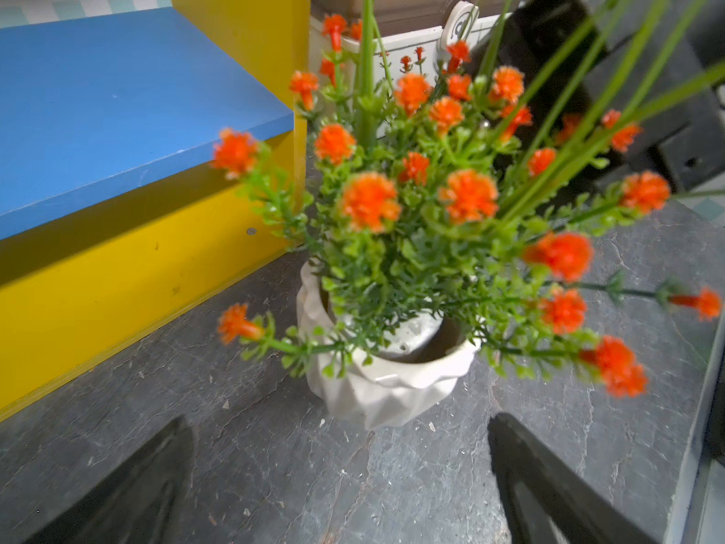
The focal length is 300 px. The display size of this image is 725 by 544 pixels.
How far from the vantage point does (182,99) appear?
19.4 centimetres

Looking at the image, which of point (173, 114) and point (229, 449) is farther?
point (229, 449)

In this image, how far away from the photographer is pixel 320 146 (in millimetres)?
72

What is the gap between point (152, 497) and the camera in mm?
80

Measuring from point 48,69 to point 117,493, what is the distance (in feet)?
0.868

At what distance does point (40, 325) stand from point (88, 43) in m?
0.208

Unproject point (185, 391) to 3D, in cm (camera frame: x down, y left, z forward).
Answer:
(8.7, 13.9, 22.9)

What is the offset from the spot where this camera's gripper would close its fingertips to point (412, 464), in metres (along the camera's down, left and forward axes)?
(0.088, -0.044, 0.140)

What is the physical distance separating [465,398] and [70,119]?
0.338 meters

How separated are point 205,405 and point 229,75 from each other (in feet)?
0.775

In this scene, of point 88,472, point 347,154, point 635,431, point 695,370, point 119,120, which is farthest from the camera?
point 695,370

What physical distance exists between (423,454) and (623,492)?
0.159m

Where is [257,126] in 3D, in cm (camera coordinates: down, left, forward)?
(-9.0, 7.0, 19.3)

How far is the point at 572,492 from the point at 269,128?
217 millimetres

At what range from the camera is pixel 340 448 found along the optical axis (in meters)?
0.232

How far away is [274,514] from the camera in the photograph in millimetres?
203

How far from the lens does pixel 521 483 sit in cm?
8.2

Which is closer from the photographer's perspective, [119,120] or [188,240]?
[119,120]

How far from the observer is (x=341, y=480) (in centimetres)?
22.1

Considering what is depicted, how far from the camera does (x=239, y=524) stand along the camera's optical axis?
19.6 cm

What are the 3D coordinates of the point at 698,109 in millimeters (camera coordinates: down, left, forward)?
(-42, -91, 89)

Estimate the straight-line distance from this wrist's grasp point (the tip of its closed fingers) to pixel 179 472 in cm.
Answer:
4.9

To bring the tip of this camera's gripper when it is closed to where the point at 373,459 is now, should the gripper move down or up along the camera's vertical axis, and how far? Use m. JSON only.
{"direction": "down", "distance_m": 0.083}

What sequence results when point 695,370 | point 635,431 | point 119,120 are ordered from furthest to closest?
point 695,370
point 635,431
point 119,120

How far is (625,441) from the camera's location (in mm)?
281

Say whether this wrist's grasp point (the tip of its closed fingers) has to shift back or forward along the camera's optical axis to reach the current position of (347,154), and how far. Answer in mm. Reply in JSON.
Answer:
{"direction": "back", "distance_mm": 23}

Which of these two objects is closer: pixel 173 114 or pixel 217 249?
pixel 173 114
